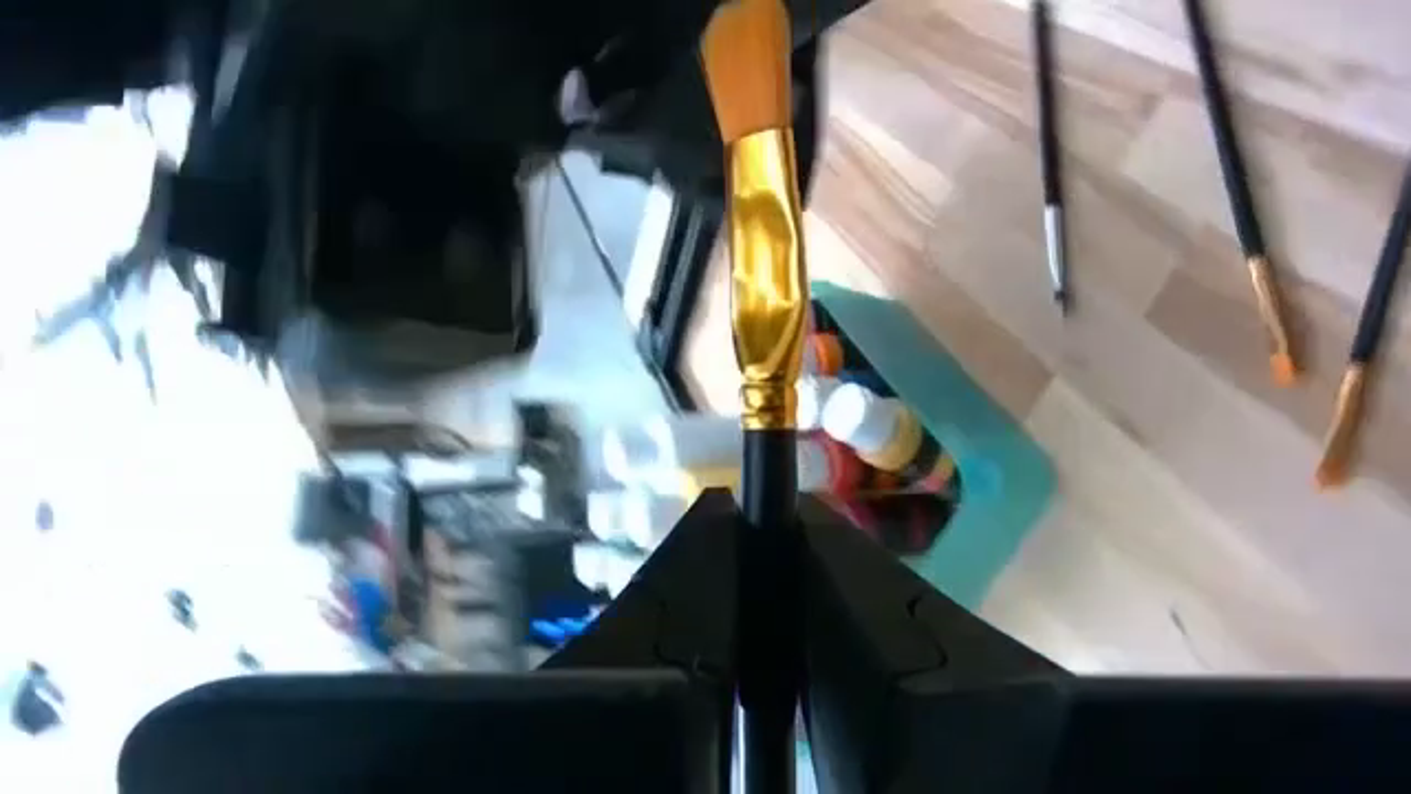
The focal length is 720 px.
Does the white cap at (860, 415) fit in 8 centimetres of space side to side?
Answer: Yes.
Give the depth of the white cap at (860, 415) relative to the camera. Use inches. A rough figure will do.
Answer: 13
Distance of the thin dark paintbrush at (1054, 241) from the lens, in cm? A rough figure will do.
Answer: 34
